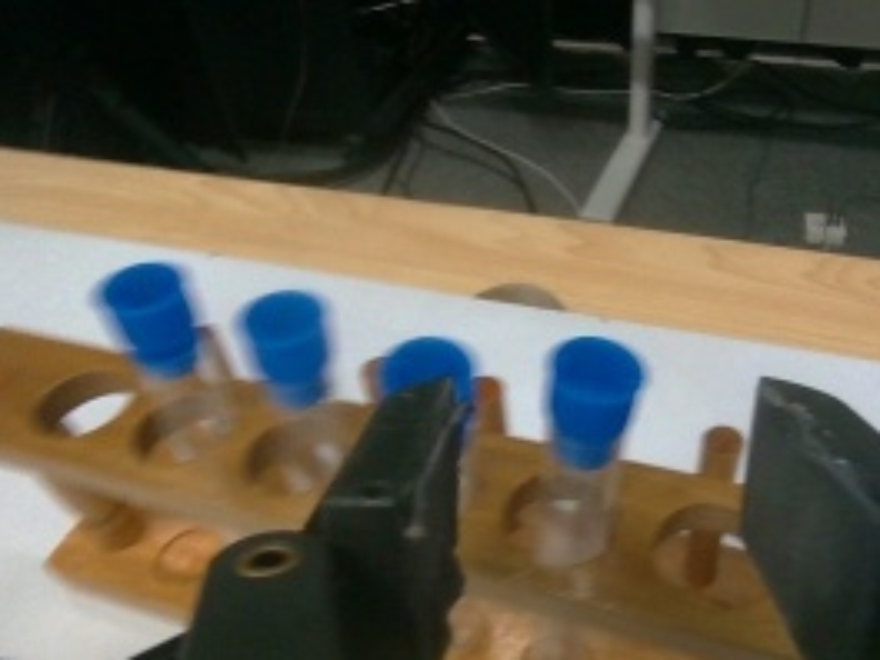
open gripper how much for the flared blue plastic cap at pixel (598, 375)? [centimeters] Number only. 1.3
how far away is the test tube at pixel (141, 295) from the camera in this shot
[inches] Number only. 5.3
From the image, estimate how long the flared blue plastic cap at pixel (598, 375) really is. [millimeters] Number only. 22
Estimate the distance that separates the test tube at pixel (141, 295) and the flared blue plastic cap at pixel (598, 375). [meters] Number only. 0.087
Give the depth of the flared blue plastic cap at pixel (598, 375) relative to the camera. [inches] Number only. 4.7
